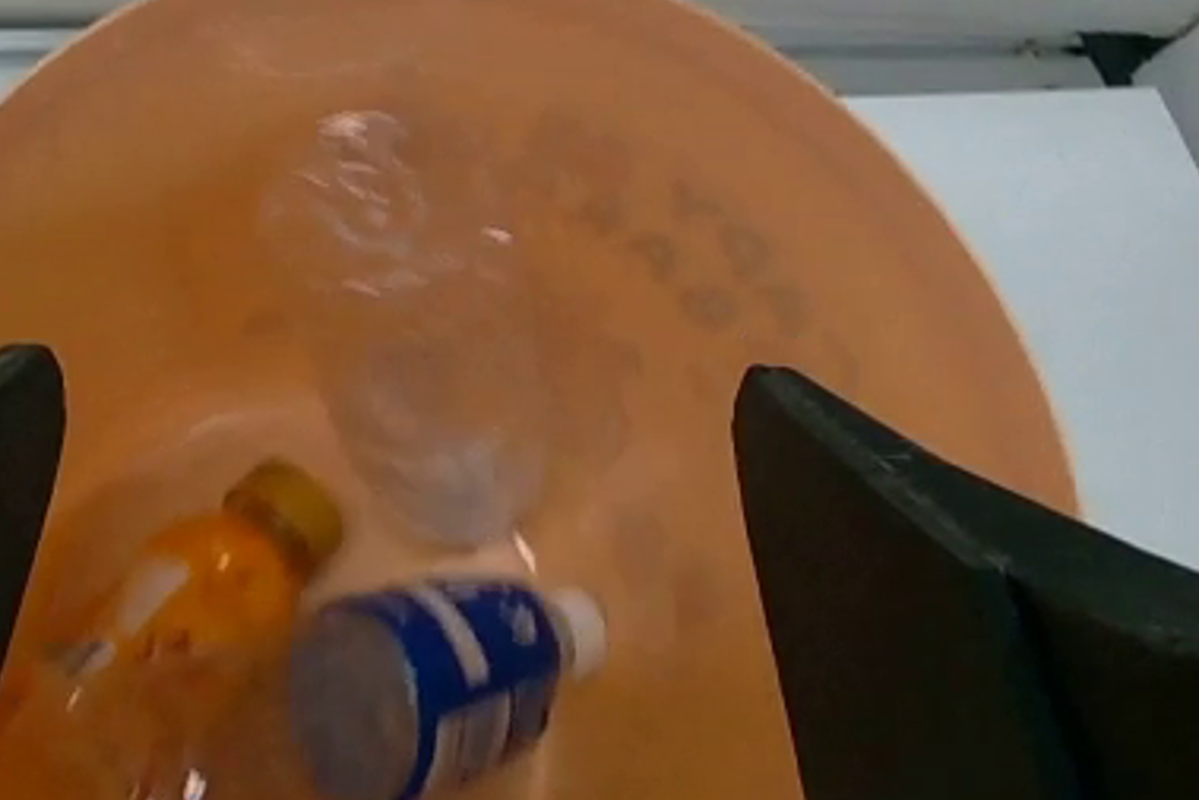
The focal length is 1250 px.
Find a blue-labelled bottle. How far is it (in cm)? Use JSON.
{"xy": [428, 684], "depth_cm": 34.1}
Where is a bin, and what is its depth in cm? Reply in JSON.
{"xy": [855, 301], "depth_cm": 29.3}
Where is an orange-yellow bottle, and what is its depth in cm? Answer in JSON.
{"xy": [175, 633], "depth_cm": 37.1}
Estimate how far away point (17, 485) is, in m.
0.14
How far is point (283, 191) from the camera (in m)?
0.33
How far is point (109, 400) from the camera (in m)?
0.35
